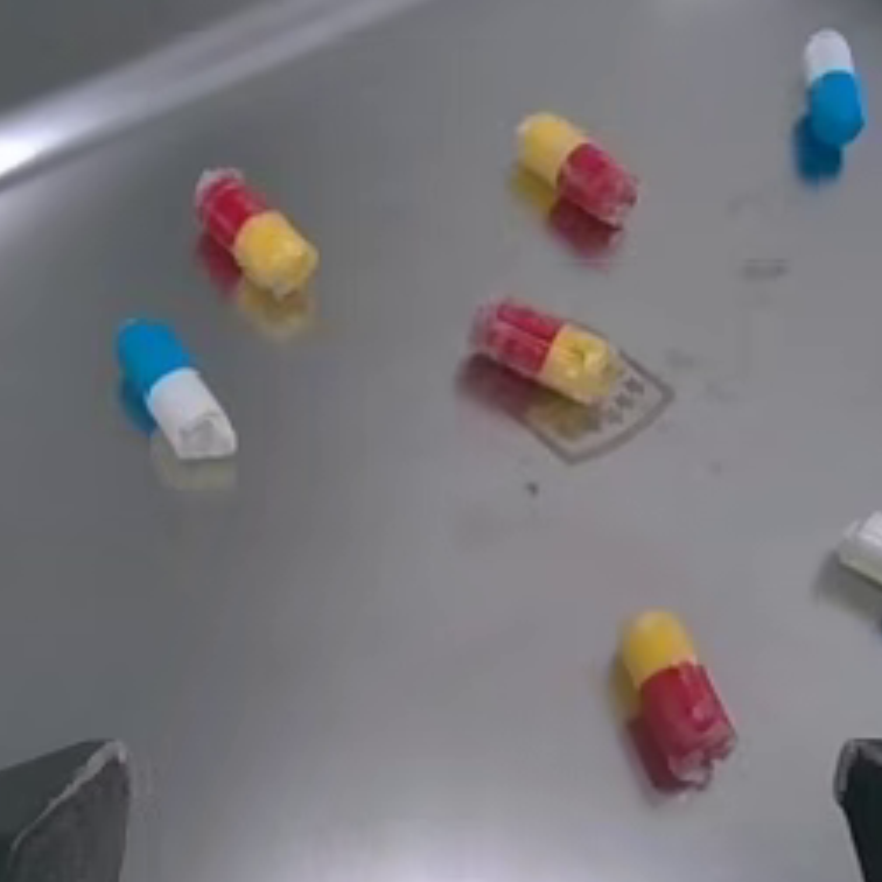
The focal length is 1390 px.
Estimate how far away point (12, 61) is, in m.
0.188
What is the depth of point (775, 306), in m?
0.187
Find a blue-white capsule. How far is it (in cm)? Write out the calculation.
Location: (166, 383)
Endpoints: (129, 322), (211, 457)
Size in pixels = sqrt((211 - 129)**2 + (457 - 322)**2) = 158 px
Real size ~ 1.9 cm
Distance = focal length * real size / size in pixels = 1390 * 1.9 / 158 = 16.7 cm
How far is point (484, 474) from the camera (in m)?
0.165
